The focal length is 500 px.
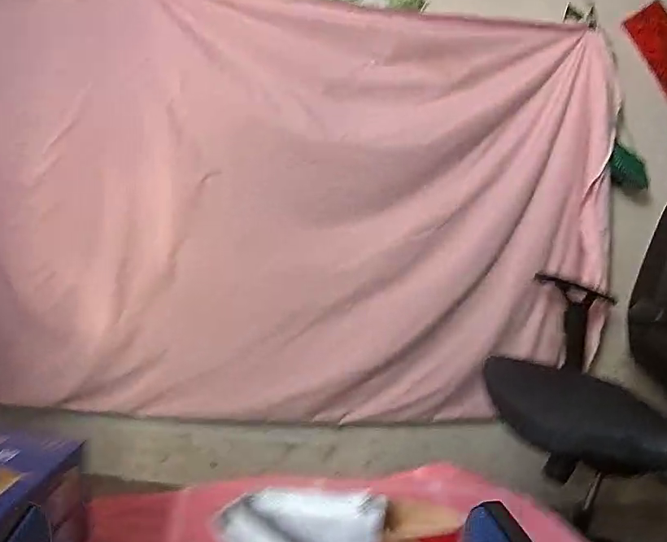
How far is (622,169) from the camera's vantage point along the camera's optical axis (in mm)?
1196

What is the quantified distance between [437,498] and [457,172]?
96.7 cm

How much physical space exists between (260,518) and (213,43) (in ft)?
3.769

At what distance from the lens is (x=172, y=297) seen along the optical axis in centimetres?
111.9

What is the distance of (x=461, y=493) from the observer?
1.237ft

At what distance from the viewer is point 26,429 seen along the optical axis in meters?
1.117

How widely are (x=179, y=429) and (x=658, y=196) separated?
1562 mm

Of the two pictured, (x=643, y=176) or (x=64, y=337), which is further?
(x=643, y=176)

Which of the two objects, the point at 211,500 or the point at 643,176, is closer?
the point at 211,500

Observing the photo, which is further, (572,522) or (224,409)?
(224,409)

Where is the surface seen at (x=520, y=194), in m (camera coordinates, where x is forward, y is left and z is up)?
(1.208, -0.478, 0.208)

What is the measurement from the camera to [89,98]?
1064 mm

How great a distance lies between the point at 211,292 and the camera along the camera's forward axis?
44.66 inches

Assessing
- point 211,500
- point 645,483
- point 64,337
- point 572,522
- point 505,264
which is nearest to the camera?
point 211,500

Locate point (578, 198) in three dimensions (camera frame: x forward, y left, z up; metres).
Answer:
(1.218, -0.655, 0.214)

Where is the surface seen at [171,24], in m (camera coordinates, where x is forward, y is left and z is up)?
(1.094, 0.368, 0.632)

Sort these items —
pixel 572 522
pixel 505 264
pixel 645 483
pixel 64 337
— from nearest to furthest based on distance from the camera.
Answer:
pixel 572 522 → pixel 64 337 → pixel 505 264 → pixel 645 483

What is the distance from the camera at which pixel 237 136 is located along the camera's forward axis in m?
1.130

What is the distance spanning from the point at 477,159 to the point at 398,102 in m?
0.237

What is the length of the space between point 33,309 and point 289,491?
42.09 inches

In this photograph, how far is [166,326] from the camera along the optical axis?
1.119 metres

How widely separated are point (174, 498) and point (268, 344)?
82.7 centimetres

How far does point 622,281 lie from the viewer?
50.84 inches
